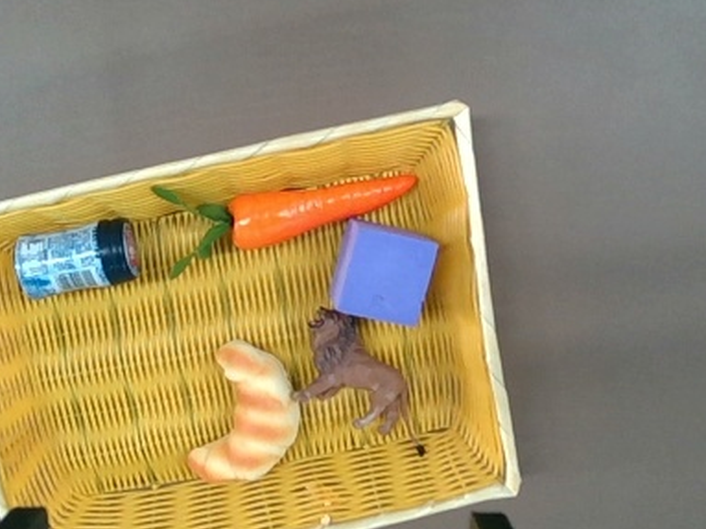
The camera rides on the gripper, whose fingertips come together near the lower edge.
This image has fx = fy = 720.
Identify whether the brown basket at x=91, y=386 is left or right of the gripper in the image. left
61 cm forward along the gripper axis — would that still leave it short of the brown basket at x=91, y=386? no
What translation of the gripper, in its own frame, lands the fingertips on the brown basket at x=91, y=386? left by 16.5 cm, then down by 8.2 cm, then forward by 40.4 cm
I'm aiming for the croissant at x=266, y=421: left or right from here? left
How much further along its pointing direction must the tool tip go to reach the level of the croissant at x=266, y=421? about 37.7 cm
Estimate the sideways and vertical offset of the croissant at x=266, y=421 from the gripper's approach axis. left by 2.2 cm, then down by 10.2 cm
